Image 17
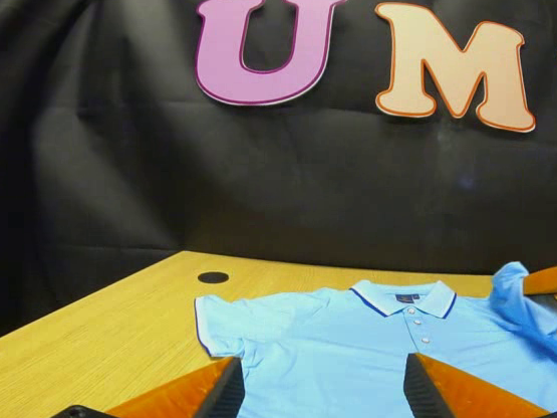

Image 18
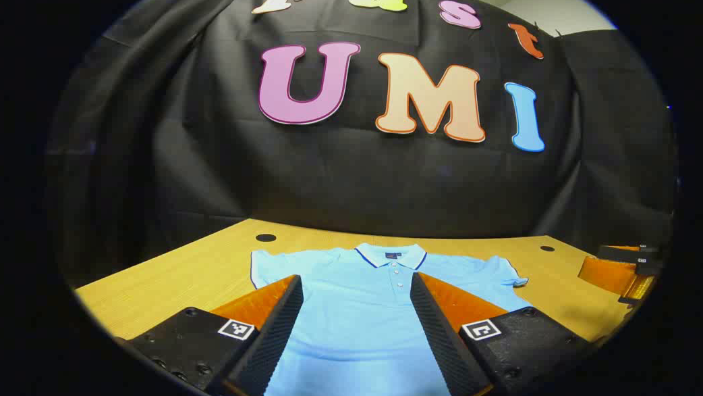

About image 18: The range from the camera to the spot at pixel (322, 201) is 0.61 metres.
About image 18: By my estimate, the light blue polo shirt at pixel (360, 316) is 0.26 metres from the camera.
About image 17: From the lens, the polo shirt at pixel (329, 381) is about 0.25 metres away.
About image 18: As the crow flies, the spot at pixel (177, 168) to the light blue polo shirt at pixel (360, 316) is 0.77 metres.
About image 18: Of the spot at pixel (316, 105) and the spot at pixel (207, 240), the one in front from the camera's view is the spot at pixel (207, 240).
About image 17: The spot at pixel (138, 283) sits 0.48 metres from the camera.
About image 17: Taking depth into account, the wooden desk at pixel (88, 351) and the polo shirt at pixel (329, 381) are 0.26 metres apart.
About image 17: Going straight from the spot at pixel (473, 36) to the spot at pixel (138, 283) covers 0.81 metres.
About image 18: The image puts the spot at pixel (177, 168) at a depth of 0.58 metres.
